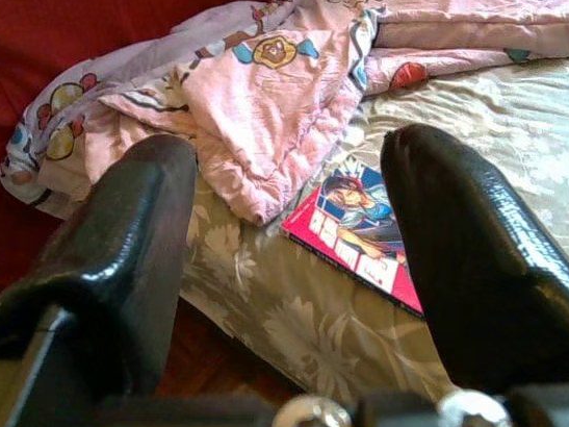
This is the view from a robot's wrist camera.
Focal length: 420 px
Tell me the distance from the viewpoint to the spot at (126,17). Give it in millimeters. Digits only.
761
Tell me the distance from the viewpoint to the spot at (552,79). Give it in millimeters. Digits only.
668
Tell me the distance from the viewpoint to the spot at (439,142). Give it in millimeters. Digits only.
76
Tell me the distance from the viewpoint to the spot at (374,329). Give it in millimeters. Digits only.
440
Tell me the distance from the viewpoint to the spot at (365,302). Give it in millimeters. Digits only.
452
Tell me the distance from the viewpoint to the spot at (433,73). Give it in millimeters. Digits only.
688
